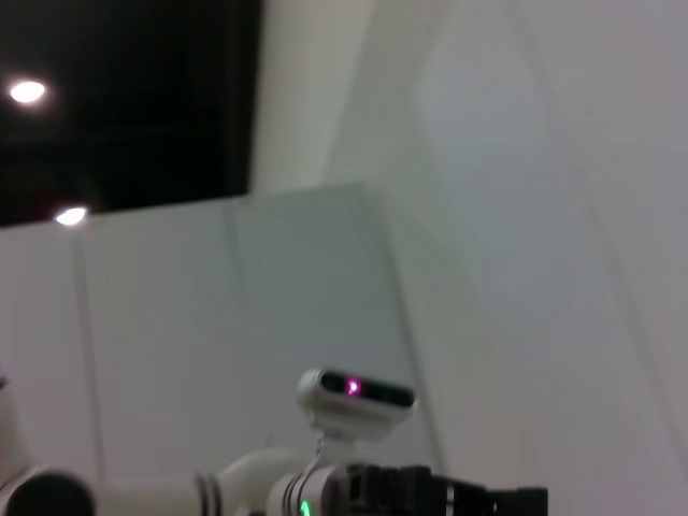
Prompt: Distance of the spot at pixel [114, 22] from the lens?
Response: ~374.1cm

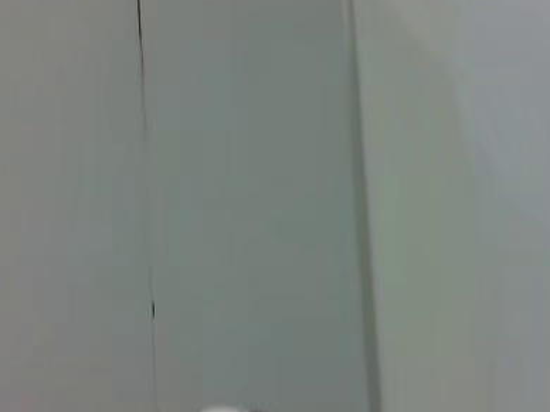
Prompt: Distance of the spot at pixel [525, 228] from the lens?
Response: ~91.0cm

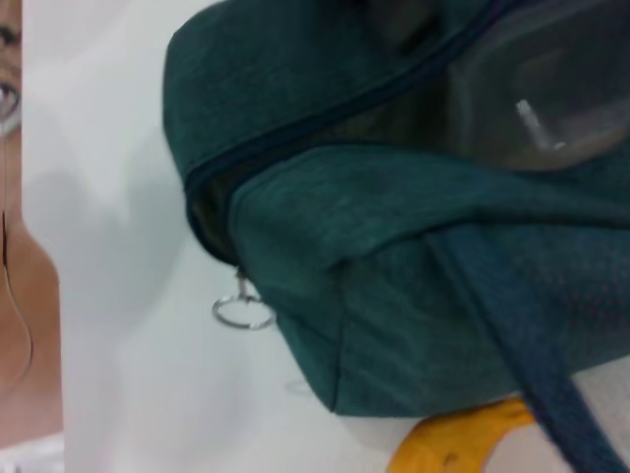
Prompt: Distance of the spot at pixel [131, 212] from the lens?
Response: ~39.6cm

